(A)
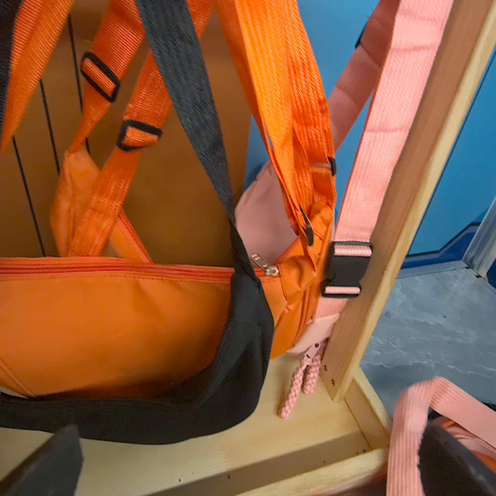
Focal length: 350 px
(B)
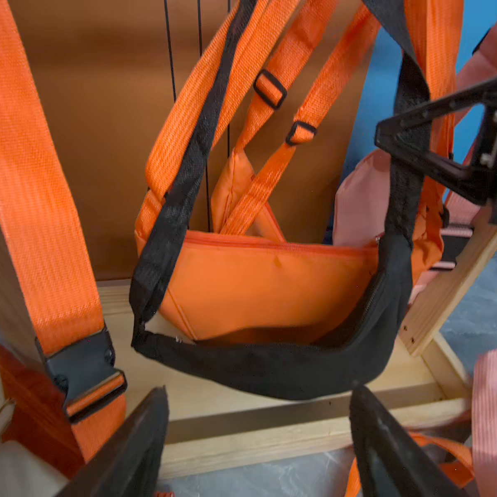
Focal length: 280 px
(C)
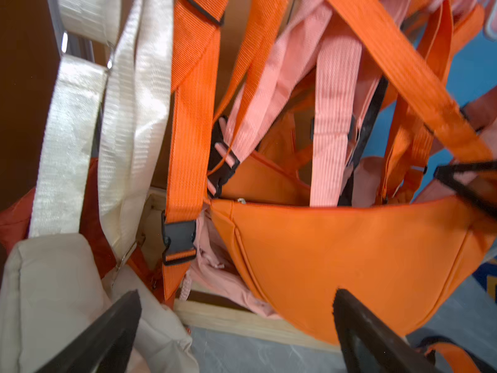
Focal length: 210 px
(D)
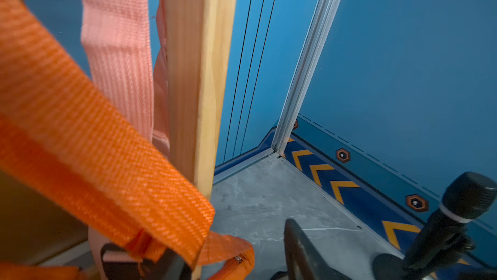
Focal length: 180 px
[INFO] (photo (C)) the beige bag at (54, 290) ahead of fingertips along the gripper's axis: 35 millimetres
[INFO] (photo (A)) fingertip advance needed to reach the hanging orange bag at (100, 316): 189 millimetres
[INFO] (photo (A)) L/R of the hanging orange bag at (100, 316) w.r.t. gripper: Left
